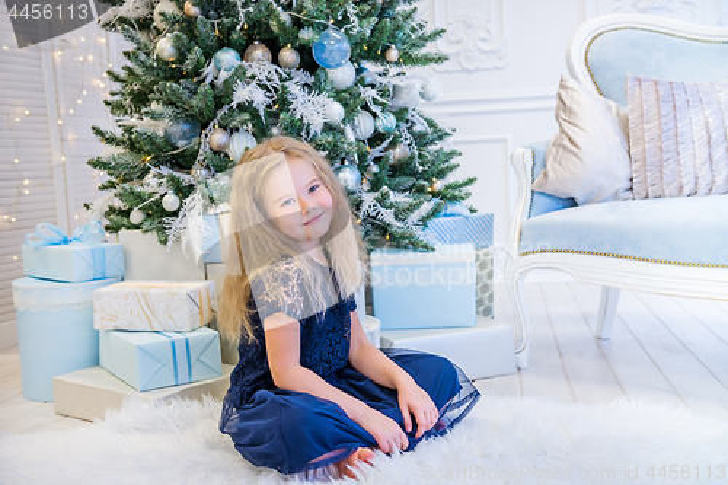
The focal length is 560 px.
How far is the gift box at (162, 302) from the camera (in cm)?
124.6
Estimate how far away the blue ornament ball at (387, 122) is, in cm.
137.4
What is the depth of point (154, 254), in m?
1.381
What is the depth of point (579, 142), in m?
1.470
